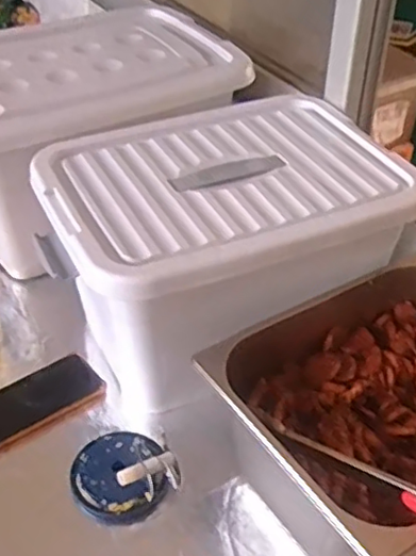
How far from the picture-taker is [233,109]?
0.923 m

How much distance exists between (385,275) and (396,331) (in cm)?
7.5

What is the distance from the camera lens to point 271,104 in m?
0.929

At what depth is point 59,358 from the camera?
86.3 cm

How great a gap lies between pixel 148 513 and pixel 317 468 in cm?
18.5

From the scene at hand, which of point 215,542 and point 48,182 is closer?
point 215,542

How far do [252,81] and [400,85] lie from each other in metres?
1.766

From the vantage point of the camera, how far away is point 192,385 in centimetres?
82.9

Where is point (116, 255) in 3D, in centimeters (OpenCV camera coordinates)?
(-8.8, -2.2, 65.3)

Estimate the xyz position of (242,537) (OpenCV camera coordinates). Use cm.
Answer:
(3.5, 26.4, 66.8)

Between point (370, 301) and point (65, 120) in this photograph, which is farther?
point (65, 120)

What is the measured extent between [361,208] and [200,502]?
35.6cm

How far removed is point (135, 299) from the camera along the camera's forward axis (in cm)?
63.5

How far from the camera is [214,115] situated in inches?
35.57

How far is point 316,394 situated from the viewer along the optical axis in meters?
0.705

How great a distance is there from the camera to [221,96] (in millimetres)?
942

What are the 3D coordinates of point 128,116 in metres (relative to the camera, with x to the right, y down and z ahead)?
(-0.103, -0.208, 0.889)

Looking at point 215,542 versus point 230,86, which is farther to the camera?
point 230,86

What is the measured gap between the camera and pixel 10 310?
0.942m

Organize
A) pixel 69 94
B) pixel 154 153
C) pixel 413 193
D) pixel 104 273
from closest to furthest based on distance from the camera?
pixel 104 273
pixel 413 193
pixel 154 153
pixel 69 94

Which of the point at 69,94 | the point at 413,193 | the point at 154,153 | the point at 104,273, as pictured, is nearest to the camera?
the point at 104,273

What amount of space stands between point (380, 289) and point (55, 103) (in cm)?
48.5

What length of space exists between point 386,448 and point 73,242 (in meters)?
0.378
